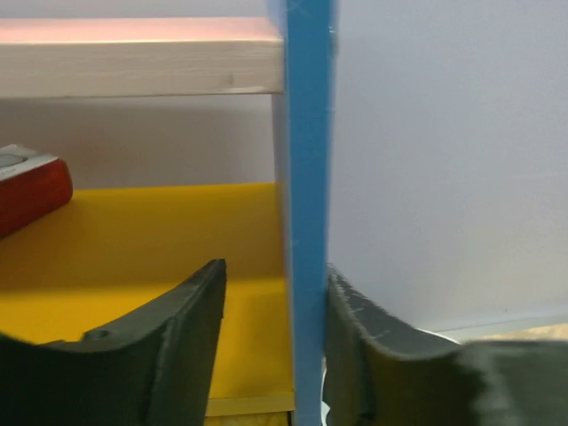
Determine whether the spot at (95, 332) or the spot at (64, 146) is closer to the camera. The nearer one is the spot at (95, 332).
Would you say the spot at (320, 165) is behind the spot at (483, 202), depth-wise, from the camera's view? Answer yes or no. no
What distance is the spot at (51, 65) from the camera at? The spot at (51, 65) sits about 8.8 cm away.
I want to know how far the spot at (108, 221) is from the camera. 26.9 cm from the camera.
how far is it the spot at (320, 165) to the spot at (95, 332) ~7.1 cm
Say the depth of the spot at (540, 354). Roughly 3.3 cm from the viewpoint.
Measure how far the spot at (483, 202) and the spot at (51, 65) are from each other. About 43.5 cm apart.
